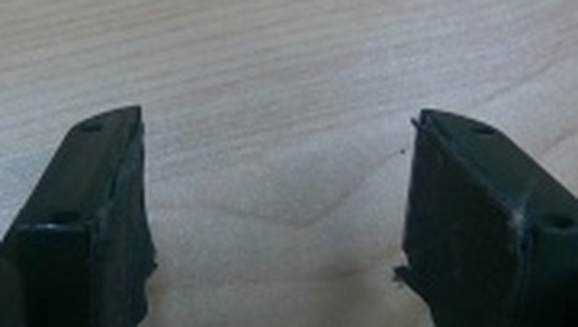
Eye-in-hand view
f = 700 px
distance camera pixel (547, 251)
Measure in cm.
7.3 centimeters
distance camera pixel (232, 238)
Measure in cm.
11.8 centimeters
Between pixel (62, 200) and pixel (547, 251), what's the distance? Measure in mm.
50 millimeters
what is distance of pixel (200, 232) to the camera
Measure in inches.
4.6 inches
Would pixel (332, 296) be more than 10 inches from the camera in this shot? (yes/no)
No
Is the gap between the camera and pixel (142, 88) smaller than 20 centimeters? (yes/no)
Yes
